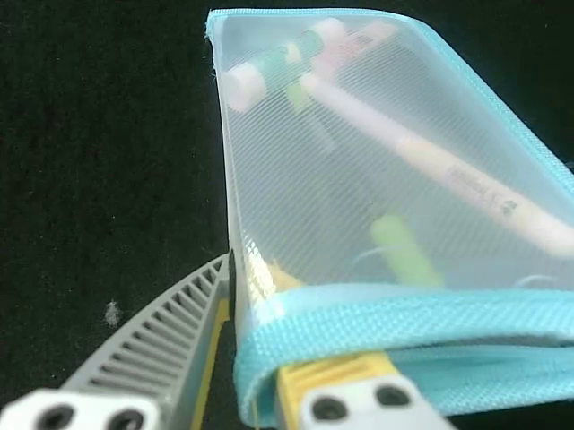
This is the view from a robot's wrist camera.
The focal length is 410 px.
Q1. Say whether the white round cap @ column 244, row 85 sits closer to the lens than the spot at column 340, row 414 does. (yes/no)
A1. no

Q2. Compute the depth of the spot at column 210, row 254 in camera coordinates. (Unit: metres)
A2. Measured from the camera, the spot at column 210, row 254 is 0.225m away.

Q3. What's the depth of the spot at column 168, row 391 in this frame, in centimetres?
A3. Measured from the camera, the spot at column 168, row 391 is 8.0cm away.

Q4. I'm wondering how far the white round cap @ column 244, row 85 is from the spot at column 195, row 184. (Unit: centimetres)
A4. The segment joining the spot at column 195, row 184 and the white round cap @ column 244, row 85 has a length of 6.2cm.

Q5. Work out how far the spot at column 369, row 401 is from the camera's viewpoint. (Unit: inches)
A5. Seen from the camera, the spot at column 369, row 401 lies at a depth of 2.7in.

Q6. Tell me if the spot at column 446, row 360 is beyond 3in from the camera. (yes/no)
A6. yes

